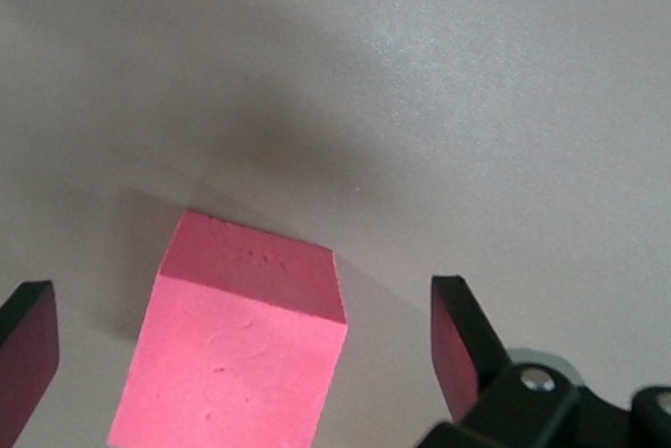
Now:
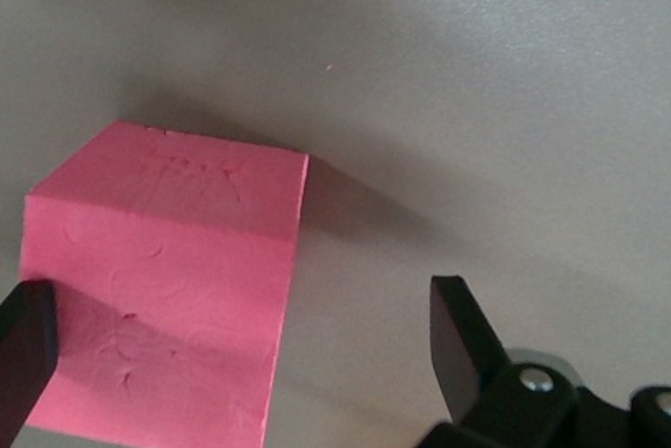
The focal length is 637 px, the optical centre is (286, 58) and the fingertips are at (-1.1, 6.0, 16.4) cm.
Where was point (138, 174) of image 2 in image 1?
[224, 261]
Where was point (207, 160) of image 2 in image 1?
[265, 252]
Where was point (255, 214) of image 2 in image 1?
[315, 301]
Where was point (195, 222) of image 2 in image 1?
[278, 305]
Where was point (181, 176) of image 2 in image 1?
[252, 265]
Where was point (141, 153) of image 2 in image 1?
[218, 242]
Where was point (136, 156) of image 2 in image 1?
[216, 245]
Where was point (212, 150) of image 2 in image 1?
[265, 243]
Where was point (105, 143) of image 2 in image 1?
[189, 232]
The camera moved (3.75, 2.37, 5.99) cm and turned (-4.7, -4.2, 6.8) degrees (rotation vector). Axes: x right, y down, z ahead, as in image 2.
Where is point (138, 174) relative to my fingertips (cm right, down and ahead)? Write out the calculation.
In image 1: (224, 261)
Lens distortion: small
With the camera's turn undone = (224, 261) rotated by (4.7, 4.2, -6.8) degrees = (292, 207)
Disparity in x = 292 - 138 = 154 px
Pixels from centre = 292 - 286 = 6 px
Depth = (focal length * move right - pixels from centre * move ahead) / disparity = (637 * 3.75 - 6 * 5.99) / 154 = (2388.75 - 35.94) / 154 = 2352.81 / 154 = 15.3 cm
Right of the camera = (x - centre x) * depth / focal length = (138 - 286) * 15.3 / 637 = -3.6 cm
Down from the camera = (y - centre y) * depth / focal length = (174 - 58) * 15.3 / 637 = 2.8 cm
From the fingertips = (right, down, depth) - fingertips = (-3.6, 2.8, 15.3) - (-1.1, 6.0, 16.4) = (-2.5, -3.2, -1.1) cm
Would the fingertips close on that exact spot? no
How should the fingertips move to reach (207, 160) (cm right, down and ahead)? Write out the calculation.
In image 1: (265, 252)
Lens distortion: small
With the camera's turn undone = (265, 252) rotated by (4.7, 4.2, -6.8) degrees = (331, 195)
Disparity in x = 331 - 207 = 124 px
Pixels from centre = 331 - 286 = 45 px
Depth = (focal length * move right - pixels from centre * move ahead) / disparity = (637 * 3.75 - 45 * 5.99) / 124 = (2388.75 - 269.55) / 124 = 2119.2 / 124 = 17.1 cm
Right of the camera = (x - centre x) * depth / focal length = (207 - 286) * 17.1 / 637 = -2.1 cm
Down from the camera = (y - centre y) * depth / focal length = (160 - 58) * 17.1 / 637 = 2.7 cm
From the fingertips = (right, down, depth) - fingertips = (-2.1, 2.7, 17.1) - (-1.1, 6.0, 16.4) = (-1.0, -3.3, 0.7) cm
Would the fingertips close on that exact spot? no
